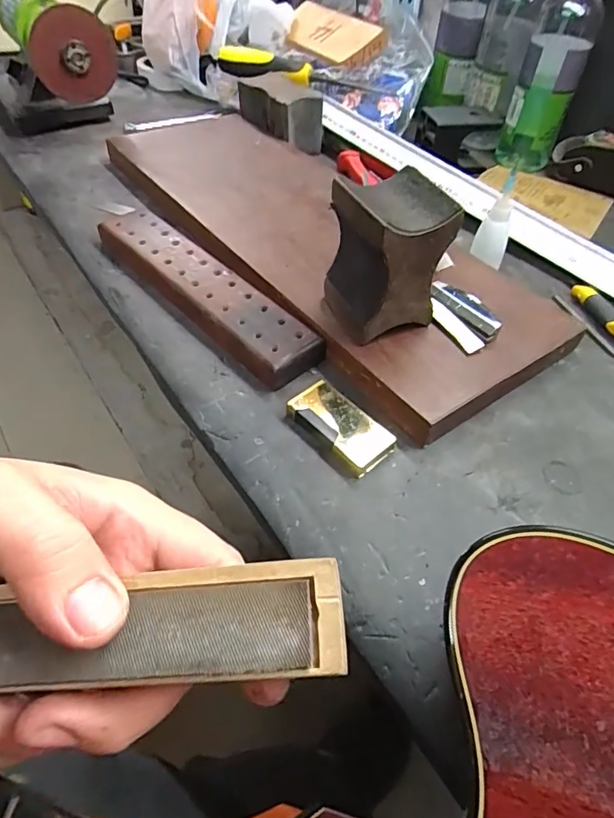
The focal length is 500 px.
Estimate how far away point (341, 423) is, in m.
0.318
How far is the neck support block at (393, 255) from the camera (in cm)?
33.8
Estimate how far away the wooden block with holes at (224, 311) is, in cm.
40.8
